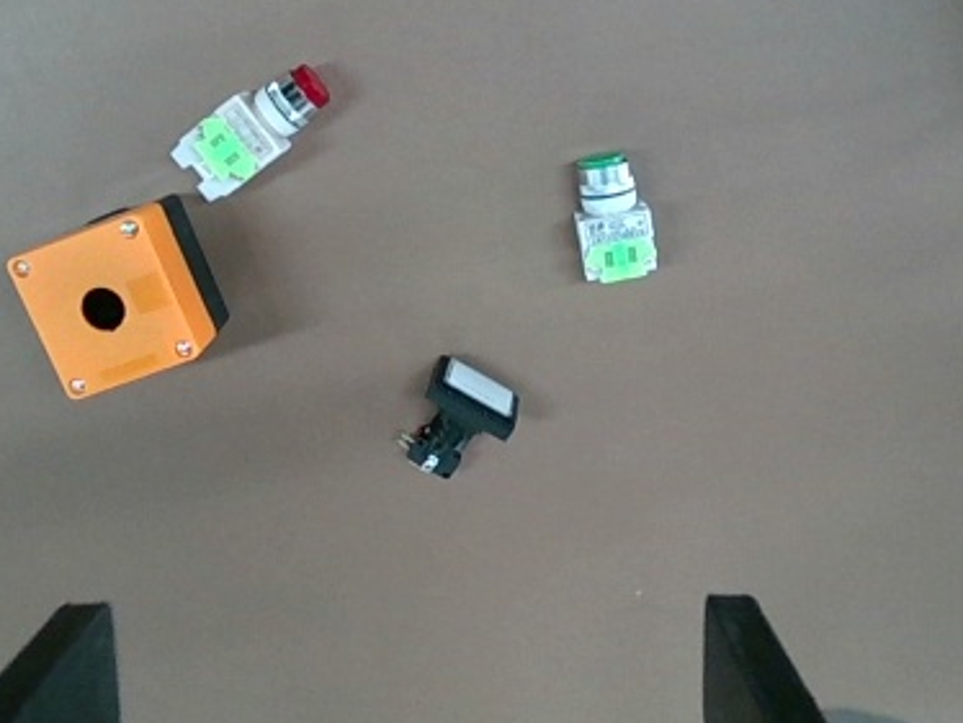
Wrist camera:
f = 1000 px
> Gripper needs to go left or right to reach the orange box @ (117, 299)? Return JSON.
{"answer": "left"}
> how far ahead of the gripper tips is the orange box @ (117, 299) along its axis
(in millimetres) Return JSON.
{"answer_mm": 332}
